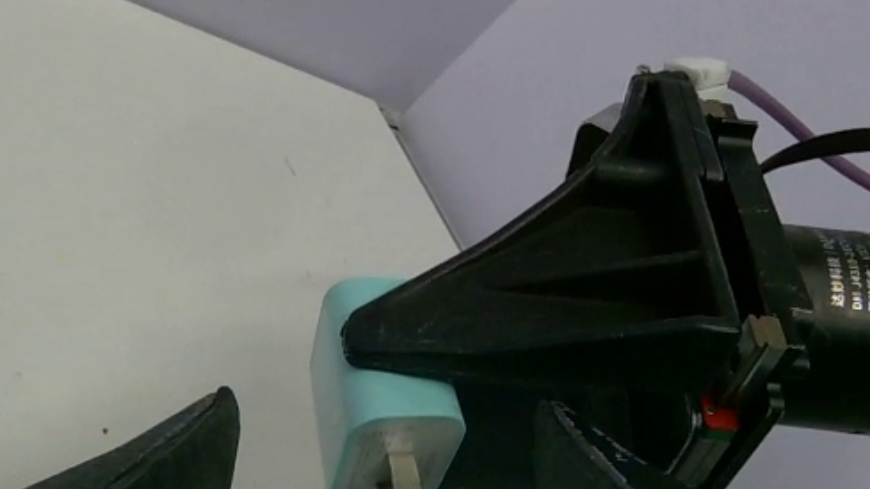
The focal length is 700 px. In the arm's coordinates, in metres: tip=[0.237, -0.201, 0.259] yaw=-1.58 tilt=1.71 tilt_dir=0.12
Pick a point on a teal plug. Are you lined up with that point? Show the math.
Teal plug: pixel (392, 427)
Where the gripper would land if lowered straight down: (384, 412)
Error right in the picture ≈ 0.001 m
Error up in the picture ≈ -0.005 m
Picture right, in the arm's axes = (cos(yaw), sin(yaw)) = (cos(-1.58), sin(-1.58)) = (-0.009, -1.000)
Picture up, in the arm's axes = (-sin(yaw), cos(yaw)) = (1.000, -0.009)
Move = error right × picture right + error up × picture up = 0.001 × (-0.009, -1.000) + (-0.005) × (1.000, -0.009) = (-0.005, -0.001) m
New position = tip + move = (0.237, -0.201) + (-0.005, -0.001) = (0.232, -0.202) m
Length of the move = √((-0.005)² + (-0.001)²) = 0.005 m
Lined up (within 0.02 m)? 0.005 < 0.02, so yes
